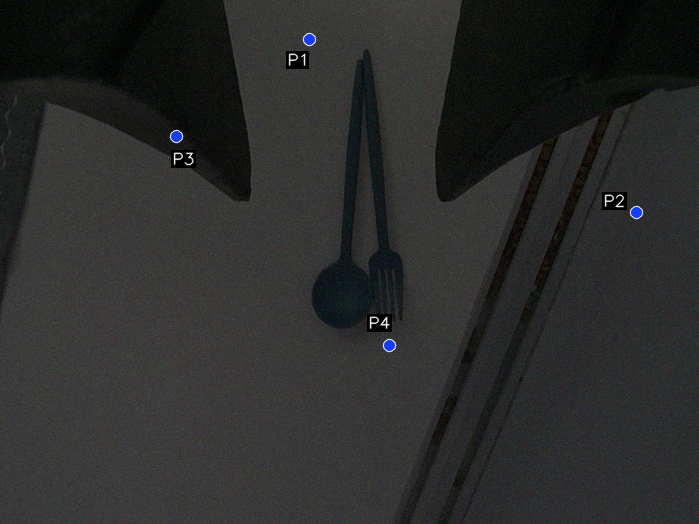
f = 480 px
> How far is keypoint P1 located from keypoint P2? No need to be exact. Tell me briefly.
Going straight from keypoint P1 to keypoint P2 covers 10 inches.
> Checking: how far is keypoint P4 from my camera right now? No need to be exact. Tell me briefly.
Measured from the camera, keypoint P4 is 14 inches away.
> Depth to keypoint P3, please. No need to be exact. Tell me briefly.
Keypoint P3 has a depth from the camera of 4 inches.
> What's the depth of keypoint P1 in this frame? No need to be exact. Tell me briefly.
The distance between the lens and keypoint P1 is 12 inches.
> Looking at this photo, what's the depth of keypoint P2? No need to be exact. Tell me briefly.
The camera is separated from keypoint P2 by 13 inches.
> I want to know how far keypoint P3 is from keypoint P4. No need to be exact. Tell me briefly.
The real-world distance between keypoint P3 and keypoint P4 is approximately 11 inches.
